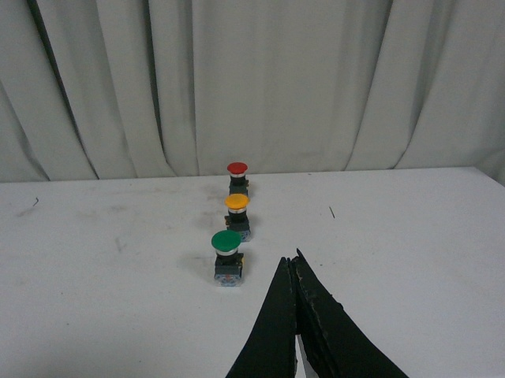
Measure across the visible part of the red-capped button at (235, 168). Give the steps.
Actual span ≈ 3.6 cm
Opposite edges: (227, 168), (247, 168)
Apparent span = 247 - 227 = 20 px
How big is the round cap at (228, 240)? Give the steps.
Actual span ≈ 3.6 cm
Opposite edges: (211, 240), (240, 240)
Apparent span = 240 - 211 = 29 px
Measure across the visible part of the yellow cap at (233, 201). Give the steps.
Actual span ≈ 3.5 cm
Opposite edges: (225, 201), (248, 201)
Apparent span = 248 - 225 = 23 px
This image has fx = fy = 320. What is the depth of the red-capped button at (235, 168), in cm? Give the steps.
Distance from the camera = focal length · actual span / apparent span = 320 · 3.6 / 20 = 57.6 cm
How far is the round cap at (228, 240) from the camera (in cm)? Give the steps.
Distance from the camera = focal length · actual span / apparent span = 320 · 3.6 / 29 = 39.7 cm
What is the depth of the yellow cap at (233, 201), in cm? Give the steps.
Distance from the camera = focal length · actual span / apparent span = 320 · 3.5 / 23 = 48.7 cm
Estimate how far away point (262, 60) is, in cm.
55.8
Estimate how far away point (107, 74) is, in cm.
57.1
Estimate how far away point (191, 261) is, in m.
0.475
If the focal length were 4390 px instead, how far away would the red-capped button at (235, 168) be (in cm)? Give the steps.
Distance from the camera = focal length · actual span / apparent span = 4390 · 3.6 / 20 = 790.2 cm
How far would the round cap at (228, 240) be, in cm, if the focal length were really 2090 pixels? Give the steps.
Distance from the camera = focal length · actual span / apparent span = 2090 · 3.6 / 29 = 259.4 cm
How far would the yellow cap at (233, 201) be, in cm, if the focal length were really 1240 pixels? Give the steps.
Distance from the camera = focal length · actual span / apparent span = 1240 · 3.5 / 23 = 188.7 cm
